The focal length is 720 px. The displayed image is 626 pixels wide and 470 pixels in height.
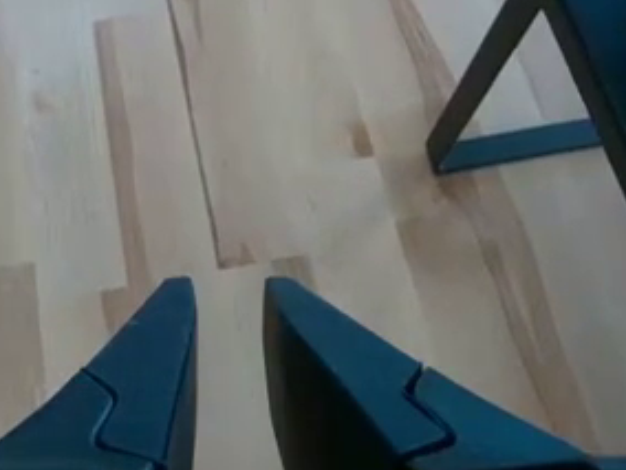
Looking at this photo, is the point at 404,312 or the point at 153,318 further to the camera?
the point at 404,312

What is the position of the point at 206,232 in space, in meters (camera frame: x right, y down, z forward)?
(-0.053, -0.001, 0.347)

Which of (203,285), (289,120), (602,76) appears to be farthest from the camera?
(289,120)

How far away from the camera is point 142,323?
8.6 centimetres

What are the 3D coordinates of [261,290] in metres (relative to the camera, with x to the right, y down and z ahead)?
(-0.025, 0.026, 0.341)

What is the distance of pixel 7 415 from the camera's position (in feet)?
1.008

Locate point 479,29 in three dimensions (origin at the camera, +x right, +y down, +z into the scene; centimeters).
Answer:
(8.7, -11.1, 40.3)

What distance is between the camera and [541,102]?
1.282 feet

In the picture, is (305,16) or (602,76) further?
(305,16)

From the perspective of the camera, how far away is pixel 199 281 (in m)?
0.339

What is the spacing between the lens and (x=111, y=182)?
1.151 feet

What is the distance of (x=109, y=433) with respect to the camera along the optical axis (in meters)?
0.061

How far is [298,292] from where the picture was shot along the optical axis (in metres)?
0.101

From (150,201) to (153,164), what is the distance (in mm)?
20

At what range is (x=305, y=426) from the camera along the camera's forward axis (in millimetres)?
89

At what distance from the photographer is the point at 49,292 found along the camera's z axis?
328mm

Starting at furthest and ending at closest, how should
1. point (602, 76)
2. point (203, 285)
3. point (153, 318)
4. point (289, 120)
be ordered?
point (289, 120)
point (203, 285)
point (602, 76)
point (153, 318)

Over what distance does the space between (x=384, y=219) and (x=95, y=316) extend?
5.74 inches

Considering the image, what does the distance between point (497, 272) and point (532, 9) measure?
14.4 cm

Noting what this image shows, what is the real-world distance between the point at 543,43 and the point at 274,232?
0.589 ft

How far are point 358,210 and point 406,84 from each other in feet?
0.252

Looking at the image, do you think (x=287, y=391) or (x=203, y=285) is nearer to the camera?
(x=287, y=391)

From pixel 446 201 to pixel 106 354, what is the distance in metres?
0.303
